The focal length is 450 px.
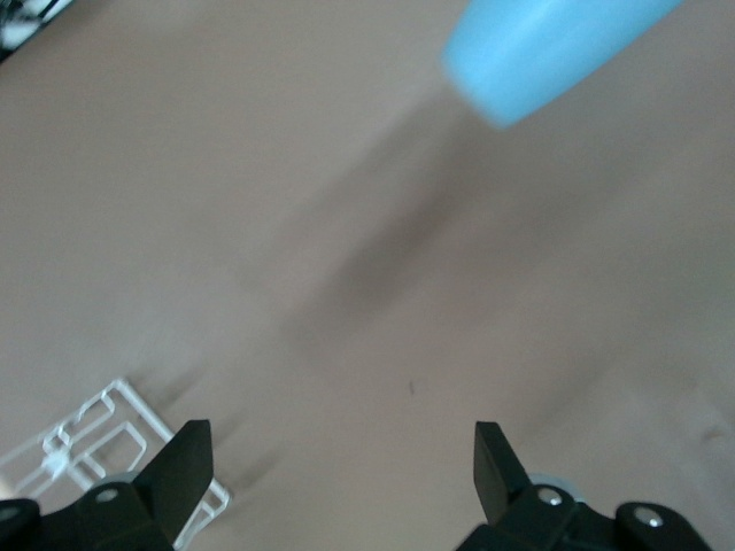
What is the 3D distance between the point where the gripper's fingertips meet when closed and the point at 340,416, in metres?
0.479

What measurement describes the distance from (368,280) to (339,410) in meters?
0.187

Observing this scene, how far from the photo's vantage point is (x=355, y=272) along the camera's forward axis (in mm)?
613

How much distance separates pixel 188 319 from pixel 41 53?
390mm

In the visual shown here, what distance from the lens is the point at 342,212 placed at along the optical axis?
0.606 m

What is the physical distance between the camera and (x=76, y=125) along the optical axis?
0.578 meters

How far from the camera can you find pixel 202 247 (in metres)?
0.598

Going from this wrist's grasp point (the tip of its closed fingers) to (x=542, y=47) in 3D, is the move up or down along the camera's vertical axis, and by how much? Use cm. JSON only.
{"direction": "up", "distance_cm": 21.4}

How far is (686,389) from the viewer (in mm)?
651

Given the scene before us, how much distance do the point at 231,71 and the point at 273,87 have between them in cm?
5.9

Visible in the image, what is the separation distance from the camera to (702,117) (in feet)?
2.035

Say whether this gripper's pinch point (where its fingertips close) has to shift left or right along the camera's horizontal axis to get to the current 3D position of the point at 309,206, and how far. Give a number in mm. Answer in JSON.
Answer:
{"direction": "left", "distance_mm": 73}

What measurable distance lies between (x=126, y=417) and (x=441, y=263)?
0.481m

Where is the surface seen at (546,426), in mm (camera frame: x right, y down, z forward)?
(254, 212, 643)

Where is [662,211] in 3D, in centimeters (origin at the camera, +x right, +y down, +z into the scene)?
(41.4, -9.8, 62.8)

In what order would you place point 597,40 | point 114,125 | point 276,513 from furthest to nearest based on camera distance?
point 276,513, point 114,125, point 597,40

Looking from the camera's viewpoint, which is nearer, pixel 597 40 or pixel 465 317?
pixel 597 40

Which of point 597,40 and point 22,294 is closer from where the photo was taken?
point 597,40

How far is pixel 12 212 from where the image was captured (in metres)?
0.580

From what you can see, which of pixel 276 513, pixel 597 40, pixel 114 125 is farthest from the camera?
pixel 276 513

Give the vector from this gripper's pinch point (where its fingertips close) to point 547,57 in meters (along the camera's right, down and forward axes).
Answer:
(0.127, -0.209, 0.127)

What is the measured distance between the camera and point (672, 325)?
2.107 ft

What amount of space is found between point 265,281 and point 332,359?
5.56 inches

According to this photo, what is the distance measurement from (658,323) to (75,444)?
2.749 feet

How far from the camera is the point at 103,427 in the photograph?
0.603m

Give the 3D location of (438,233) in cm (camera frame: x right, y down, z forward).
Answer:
(9.2, -6.5, 61.6)
